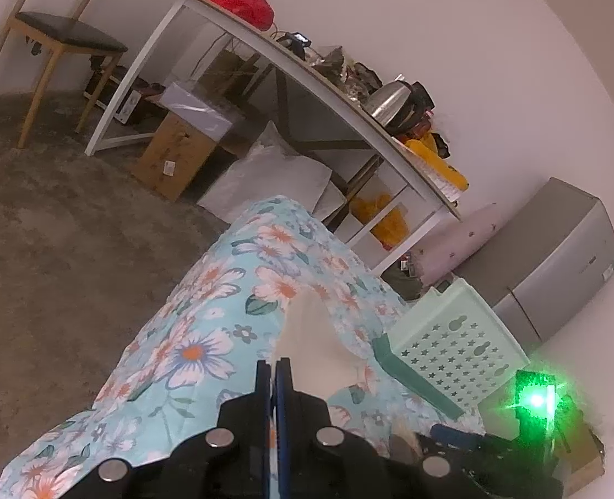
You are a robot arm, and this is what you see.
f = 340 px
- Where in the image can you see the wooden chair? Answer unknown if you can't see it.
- (58, 35)
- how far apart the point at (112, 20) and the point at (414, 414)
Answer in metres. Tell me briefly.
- Roughly 1.837m.
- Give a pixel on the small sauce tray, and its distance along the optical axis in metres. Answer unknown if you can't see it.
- unknown
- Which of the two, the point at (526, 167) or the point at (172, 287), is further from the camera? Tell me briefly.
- I'd go with the point at (526, 167).
